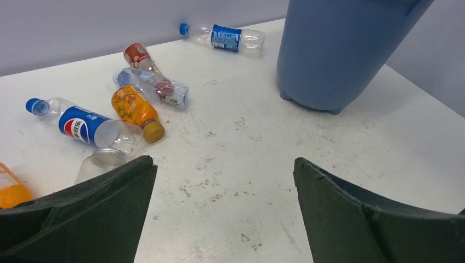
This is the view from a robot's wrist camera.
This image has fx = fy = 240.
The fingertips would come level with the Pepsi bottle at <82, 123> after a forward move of 18.3 cm.
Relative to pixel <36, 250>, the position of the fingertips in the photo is higher.
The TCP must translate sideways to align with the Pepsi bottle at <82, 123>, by 25.0 cm to the left.
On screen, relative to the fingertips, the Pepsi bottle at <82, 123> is higher.
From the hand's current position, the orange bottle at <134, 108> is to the left.
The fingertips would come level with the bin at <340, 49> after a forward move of 28.4 cm.
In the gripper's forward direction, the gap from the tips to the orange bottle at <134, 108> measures 23.3 cm.
